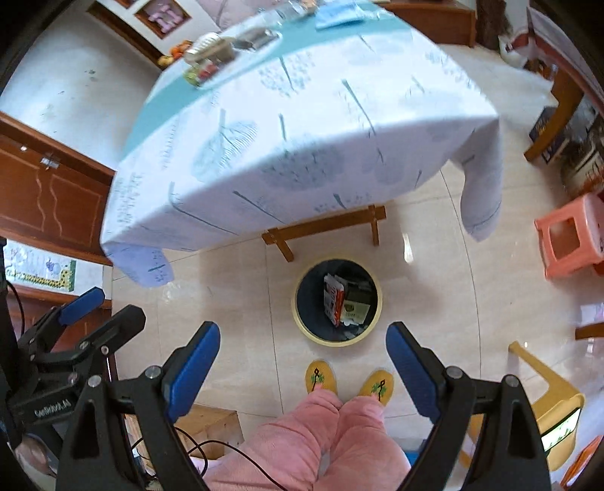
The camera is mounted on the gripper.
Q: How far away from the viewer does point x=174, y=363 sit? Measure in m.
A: 0.075 metres
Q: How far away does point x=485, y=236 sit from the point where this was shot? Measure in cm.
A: 29.7 centimetres
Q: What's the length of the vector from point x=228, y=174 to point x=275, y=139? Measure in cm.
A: 6.3 centimetres
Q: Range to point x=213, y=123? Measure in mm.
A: 261 millimetres
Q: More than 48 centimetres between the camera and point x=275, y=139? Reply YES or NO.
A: NO
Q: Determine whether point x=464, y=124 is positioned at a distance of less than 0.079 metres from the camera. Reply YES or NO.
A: NO
